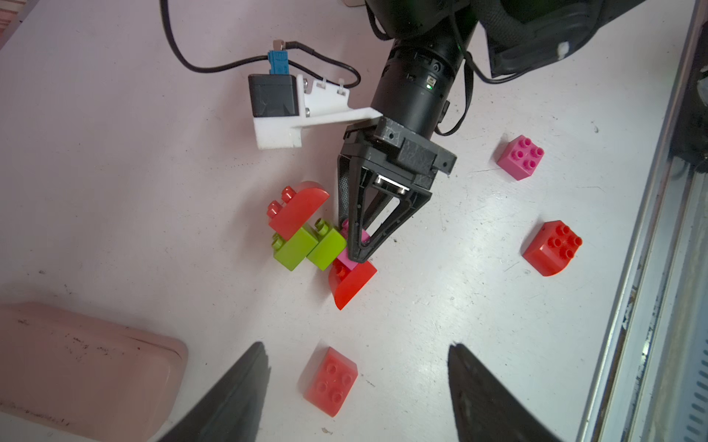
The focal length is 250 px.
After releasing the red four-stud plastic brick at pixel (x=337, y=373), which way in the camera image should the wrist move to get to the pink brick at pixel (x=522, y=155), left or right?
Right.
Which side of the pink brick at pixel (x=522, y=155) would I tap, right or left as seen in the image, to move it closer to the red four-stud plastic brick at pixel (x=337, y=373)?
Right.
